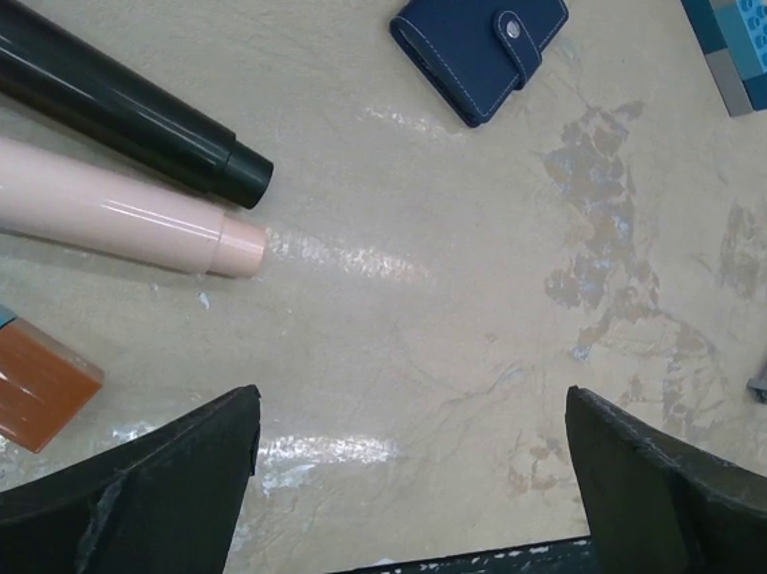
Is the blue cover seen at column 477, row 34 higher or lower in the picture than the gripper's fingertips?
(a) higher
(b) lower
(a) higher
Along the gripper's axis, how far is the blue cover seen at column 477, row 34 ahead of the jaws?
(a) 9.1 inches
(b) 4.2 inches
(a) 9.1 inches
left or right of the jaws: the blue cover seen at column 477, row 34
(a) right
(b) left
(a) right
